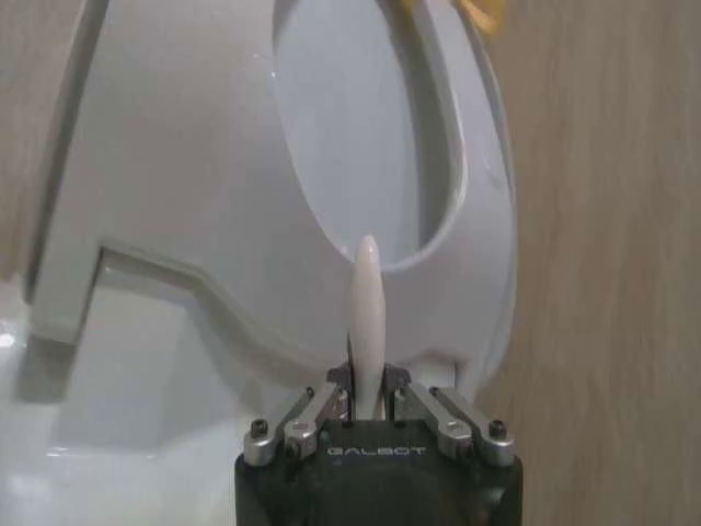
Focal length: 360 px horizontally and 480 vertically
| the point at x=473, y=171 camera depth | 0.364 m |
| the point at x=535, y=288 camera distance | 0.660 m |
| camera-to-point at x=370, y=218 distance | 0.365 m |
